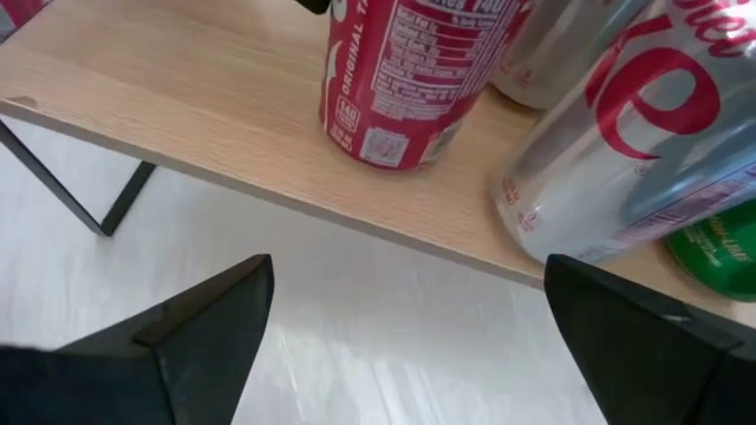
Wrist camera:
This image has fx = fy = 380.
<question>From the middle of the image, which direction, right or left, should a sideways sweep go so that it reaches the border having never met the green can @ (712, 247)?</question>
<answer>Left.</answer>
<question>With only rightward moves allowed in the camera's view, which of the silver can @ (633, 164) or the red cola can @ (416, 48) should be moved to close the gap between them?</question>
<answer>The red cola can.</answer>
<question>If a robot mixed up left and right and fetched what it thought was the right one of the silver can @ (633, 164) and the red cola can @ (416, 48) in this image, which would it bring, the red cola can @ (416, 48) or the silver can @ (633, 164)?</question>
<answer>The red cola can.</answer>
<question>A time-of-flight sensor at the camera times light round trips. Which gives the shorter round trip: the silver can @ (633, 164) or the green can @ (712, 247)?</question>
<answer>The silver can.</answer>
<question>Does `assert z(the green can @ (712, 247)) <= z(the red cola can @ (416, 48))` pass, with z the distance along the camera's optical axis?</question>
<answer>No.</answer>
